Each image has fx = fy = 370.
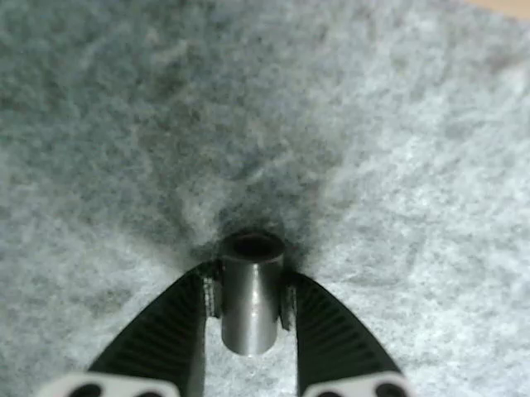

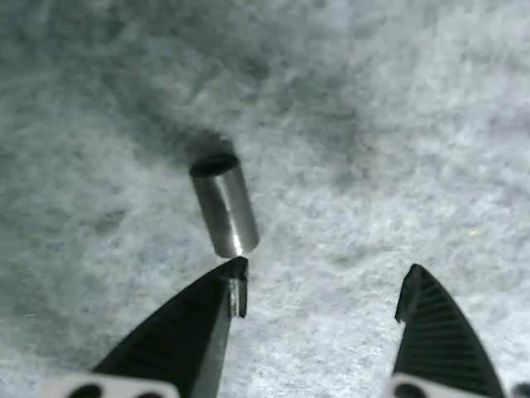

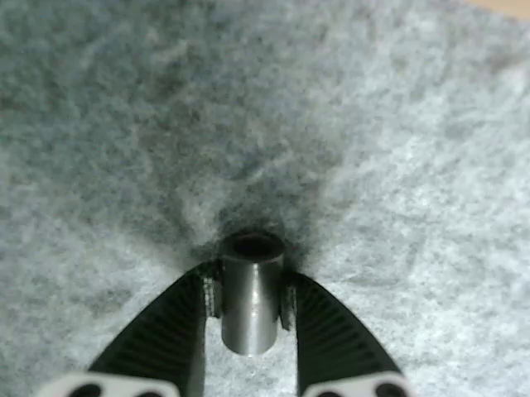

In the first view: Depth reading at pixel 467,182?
roughly 126 mm
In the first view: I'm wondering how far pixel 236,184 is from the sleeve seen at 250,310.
roughly 43 mm
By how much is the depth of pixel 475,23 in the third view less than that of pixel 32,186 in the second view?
36 mm
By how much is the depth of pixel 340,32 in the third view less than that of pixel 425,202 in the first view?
20 mm
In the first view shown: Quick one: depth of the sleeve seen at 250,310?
roughly 113 mm
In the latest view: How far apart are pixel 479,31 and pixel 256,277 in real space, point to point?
roughly 96 mm
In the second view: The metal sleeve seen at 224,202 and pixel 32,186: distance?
roughly 76 mm
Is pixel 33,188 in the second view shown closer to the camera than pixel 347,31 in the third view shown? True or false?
false
